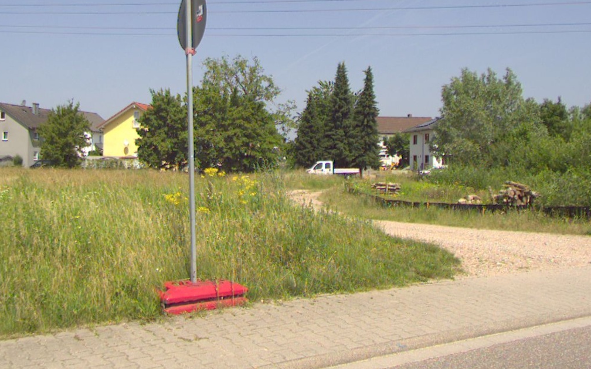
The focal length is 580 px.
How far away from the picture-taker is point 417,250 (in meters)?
7.93

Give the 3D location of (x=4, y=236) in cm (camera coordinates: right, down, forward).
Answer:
(-299, 53, 563)

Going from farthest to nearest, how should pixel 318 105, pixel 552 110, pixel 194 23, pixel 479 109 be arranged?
pixel 318 105 > pixel 552 110 > pixel 479 109 > pixel 194 23

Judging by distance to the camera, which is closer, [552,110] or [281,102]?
[552,110]

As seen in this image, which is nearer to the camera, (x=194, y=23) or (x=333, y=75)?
(x=194, y=23)

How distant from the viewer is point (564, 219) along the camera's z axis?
1268cm

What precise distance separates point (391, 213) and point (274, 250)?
32.1 ft

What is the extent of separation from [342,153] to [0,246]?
2571 inches

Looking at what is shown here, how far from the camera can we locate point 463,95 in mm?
44634

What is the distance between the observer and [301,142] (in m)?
70.4

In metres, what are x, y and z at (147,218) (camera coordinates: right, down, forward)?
(-1.66, 0.37, 6.32)

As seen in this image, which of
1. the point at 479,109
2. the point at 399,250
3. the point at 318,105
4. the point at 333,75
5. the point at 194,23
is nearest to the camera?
the point at 194,23

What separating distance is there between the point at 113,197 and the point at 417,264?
4.20 m

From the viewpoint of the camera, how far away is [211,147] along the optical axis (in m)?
55.3

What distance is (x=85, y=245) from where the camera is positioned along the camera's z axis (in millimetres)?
5896

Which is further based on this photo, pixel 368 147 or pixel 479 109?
pixel 368 147

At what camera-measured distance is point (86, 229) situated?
6.07 meters

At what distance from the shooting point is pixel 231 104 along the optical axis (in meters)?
55.9

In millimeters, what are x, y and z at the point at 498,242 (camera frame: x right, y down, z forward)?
(3080, 844, 9578)

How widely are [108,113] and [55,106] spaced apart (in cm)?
1600

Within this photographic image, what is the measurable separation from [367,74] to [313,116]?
27.1 ft

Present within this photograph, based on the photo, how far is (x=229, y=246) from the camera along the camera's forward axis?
6.81m

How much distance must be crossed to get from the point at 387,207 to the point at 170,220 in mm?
10940
